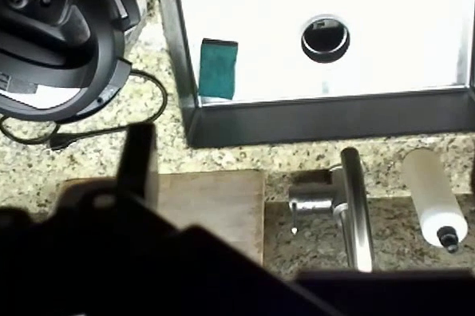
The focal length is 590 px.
1. Always grabbing the rightmost remaining item in view, which of the black pressure cooker located at (39, 25) or the soap bottle located at (430, 193) gets picked second?
the black pressure cooker
2. If I tell a helper to swap the soap bottle located at (430, 193) with the faucet located at (354, 209), in which direction would they carry the faucet located at (354, 209) across the image, left or right?
right
3. If the picture loses rows of pixels from its bottom, does the black pressure cooker located at (39, 25) outlast the soap bottle located at (430, 193)?
yes
4. If a hand at the photo's centre reaches for the sink located at (331, 116), does it go right or left?
right
5. If the frame were rotated by one half-turn, where would the faucet located at (354, 209) sit relative to the black pressure cooker located at (39, 25), left or right?
left
